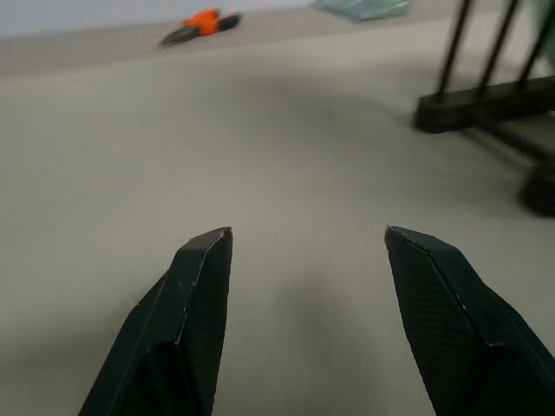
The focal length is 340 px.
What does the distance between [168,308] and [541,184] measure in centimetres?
17.5

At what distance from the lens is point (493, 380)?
6.1 centimetres

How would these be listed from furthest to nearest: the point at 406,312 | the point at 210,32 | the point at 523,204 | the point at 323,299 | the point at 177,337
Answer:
the point at 210,32 → the point at 523,204 → the point at 323,299 → the point at 406,312 → the point at 177,337

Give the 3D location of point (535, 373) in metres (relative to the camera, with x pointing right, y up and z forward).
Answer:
(0.042, -0.027, 0.055)

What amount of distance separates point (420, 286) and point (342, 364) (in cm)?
3.8

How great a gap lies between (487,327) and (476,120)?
20.4cm

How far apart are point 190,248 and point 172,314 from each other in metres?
0.019

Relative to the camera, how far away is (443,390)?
0.069 m

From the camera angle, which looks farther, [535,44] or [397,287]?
[535,44]

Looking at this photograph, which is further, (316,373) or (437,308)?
(316,373)

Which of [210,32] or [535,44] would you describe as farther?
[210,32]

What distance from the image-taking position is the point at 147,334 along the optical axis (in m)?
0.060

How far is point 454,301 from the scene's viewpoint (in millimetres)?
65

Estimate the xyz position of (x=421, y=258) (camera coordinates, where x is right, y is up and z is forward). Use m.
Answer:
(0.033, -0.012, 0.079)

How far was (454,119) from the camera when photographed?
0.226 m

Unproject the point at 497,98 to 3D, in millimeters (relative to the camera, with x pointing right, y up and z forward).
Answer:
(147, 75, 227)

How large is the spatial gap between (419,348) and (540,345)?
0.084 ft

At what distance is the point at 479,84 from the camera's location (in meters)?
0.237

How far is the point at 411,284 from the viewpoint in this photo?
8.5 centimetres

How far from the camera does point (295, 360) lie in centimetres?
10.5

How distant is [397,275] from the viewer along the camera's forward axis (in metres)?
0.095

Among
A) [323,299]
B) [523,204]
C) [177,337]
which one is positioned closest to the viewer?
[177,337]

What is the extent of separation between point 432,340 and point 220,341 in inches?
1.88
